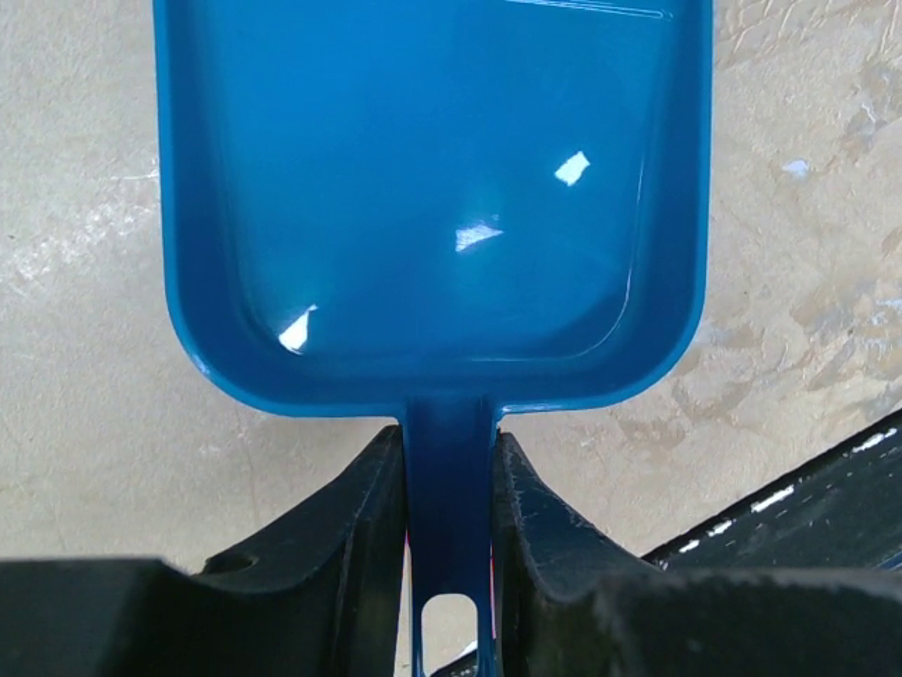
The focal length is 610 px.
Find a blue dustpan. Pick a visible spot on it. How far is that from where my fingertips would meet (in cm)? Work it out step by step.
Where the fingertips would meet: pixel (448, 443), depth ≈ 14.8 cm
Blue dustpan: pixel (436, 154), depth ≈ 14.3 cm
Forward = object depth - fingertip depth = 14.3 - 14.8 = -0.5 cm
Right of the fingertips ≈ -0.3 cm
Down from the fingertips ≈ -6.9 cm
Total distance = √(forward² + right² + down²) = √((-0.5)² + (-0.3)² + (-6.9)²) = 6.9 cm
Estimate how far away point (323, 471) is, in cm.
19.5
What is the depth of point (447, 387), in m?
0.14
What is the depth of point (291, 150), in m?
0.14
